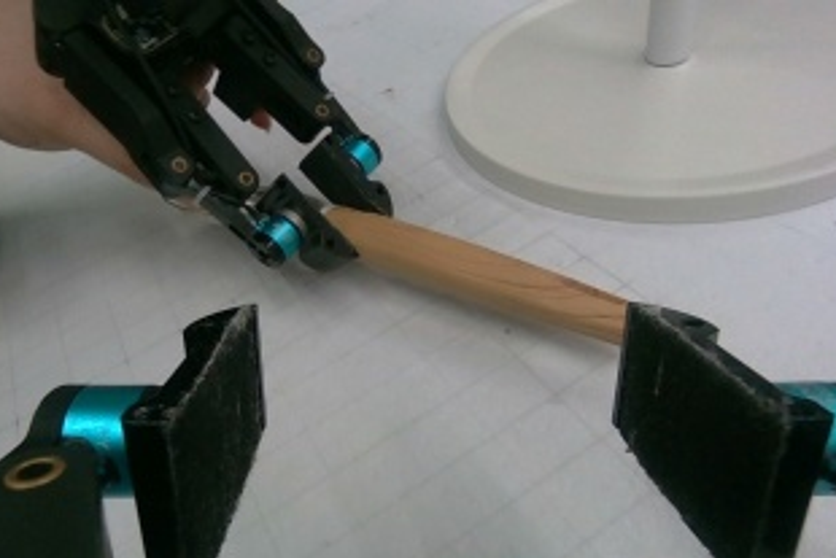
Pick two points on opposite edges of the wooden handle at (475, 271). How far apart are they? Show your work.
Real size ≈ 1.8 cm
Edges: (466, 300), (483, 249)
Apparent size = √((483 - 466)² + (300 - 249)²) = 54 px
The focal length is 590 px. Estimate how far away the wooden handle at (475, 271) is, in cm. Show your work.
Distance = focal length · real size / apparent size = 590 · 1.8 / 54 = 19.7 cm
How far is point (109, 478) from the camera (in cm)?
7.4
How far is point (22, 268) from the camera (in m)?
0.303
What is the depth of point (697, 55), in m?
0.267
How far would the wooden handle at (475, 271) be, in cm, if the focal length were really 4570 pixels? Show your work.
Distance = focal length · real size / apparent size = 4570 · 1.8 / 54 = 152.3 cm
